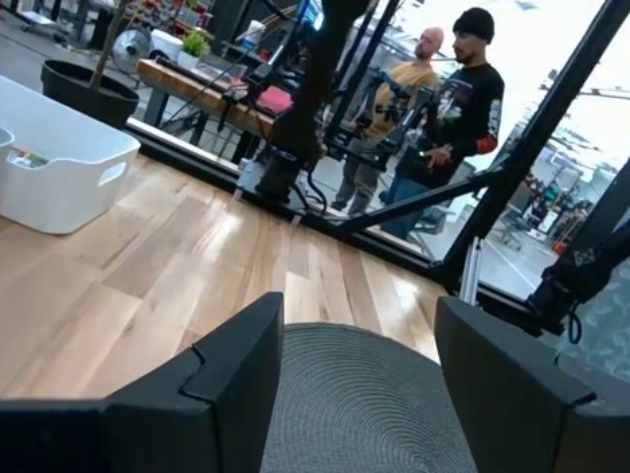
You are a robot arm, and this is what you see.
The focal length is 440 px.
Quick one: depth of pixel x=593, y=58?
26.7 inches
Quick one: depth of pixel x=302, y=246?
27.0 inches
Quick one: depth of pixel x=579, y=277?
32.9 inches
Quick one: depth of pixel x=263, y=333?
3.2 inches
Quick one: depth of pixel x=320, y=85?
25.9 inches
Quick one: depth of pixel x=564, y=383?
2.4 inches
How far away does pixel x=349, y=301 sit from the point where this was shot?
22.9 inches
